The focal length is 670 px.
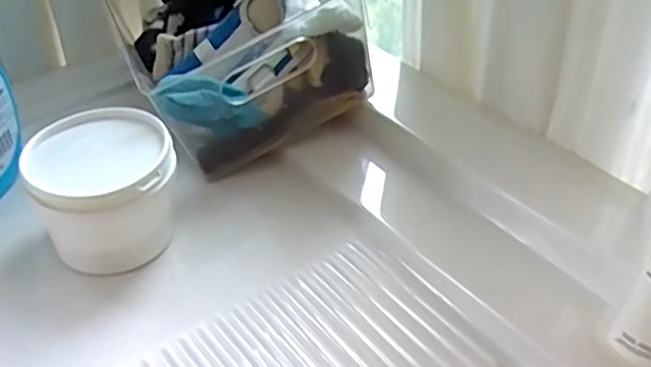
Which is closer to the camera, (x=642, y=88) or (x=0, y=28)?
(x=642, y=88)

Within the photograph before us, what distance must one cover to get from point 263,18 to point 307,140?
0.137 m

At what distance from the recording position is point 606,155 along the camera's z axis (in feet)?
2.078

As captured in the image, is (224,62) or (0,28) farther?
(0,28)

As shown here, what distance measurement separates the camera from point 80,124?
0.628 metres

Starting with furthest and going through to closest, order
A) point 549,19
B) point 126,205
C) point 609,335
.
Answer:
point 549,19 > point 126,205 > point 609,335

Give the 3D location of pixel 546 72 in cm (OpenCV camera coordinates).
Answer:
(21.5, -10.8, 65.4)

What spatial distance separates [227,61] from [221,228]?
0.200m

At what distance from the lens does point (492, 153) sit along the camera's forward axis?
2.565ft

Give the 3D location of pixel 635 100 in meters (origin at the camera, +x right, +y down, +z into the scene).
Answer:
(0.268, -0.072, 0.580)

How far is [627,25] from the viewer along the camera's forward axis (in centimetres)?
54.4

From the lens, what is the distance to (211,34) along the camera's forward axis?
27.98 inches

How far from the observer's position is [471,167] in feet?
2.609

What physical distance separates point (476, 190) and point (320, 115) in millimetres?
229

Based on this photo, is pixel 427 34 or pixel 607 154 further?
pixel 427 34

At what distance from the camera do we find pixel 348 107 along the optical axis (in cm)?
72.2

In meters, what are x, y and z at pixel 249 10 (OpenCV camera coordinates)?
(-0.079, -0.179, 0.695)

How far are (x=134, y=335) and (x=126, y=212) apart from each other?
0.262 meters

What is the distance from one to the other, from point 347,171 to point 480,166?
0.522ft

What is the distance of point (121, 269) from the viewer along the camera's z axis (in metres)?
0.611

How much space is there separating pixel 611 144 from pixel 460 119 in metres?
0.196

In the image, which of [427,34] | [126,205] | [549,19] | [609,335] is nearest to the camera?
[609,335]

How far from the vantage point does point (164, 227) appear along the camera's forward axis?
1.992 ft
